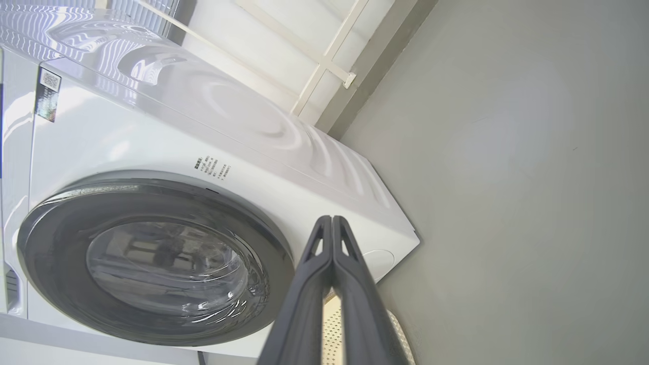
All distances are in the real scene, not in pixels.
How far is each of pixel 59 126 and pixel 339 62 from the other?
39.10 inches

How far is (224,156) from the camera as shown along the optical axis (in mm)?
348

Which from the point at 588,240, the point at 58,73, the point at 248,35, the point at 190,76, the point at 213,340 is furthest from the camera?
the point at 248,35

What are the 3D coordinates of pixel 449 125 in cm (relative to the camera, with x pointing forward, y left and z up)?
(61.0, -30.5, 13.5)

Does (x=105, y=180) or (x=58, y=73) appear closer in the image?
(x=58, y=73)

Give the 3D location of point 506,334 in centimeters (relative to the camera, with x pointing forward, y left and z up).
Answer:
(35.0, -26.1, -22.3)

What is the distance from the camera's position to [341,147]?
718mm

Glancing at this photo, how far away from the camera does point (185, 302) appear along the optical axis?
52.9 cm

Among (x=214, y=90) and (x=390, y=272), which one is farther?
(x=390, y=272)

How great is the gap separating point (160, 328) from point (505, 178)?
2.480 feet

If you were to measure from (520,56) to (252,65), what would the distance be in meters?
0.88

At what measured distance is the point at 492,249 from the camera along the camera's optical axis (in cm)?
41.5

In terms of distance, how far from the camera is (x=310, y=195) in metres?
0.40

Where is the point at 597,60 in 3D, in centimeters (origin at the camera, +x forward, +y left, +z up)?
(37.9, -43.7, 19.4)

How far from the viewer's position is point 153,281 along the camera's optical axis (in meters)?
0.48

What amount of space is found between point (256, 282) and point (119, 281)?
0.837 feet

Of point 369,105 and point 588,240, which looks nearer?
point 588,240

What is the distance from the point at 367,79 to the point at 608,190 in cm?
78.9

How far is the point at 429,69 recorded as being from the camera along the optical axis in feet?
2.50

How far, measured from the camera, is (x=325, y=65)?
1.00 metres

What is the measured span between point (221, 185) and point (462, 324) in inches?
17.67

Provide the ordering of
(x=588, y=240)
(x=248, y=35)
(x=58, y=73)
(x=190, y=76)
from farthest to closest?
(x=248, y=35) > (x=190, y=76) > (x=588, y=240) > (x=58, y=73)

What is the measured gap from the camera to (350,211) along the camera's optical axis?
43.5 cm
